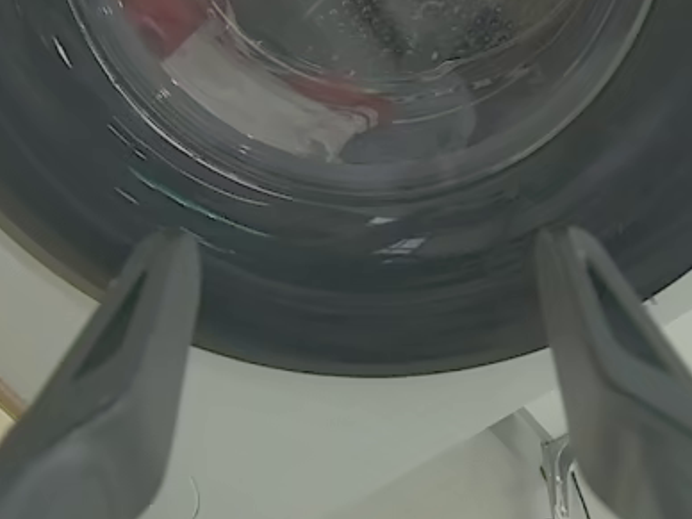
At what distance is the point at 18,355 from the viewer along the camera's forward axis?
0.502 meters

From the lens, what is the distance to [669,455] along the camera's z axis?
77 millimetres

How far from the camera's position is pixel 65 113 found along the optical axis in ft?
1.384

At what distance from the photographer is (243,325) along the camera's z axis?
1.499 feet

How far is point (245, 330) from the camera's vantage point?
1.502 ft

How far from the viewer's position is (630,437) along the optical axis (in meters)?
0.081

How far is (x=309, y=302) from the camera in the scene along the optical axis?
0.455 m

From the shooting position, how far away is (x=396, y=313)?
1.486ft

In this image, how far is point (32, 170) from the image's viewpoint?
1.370 feet
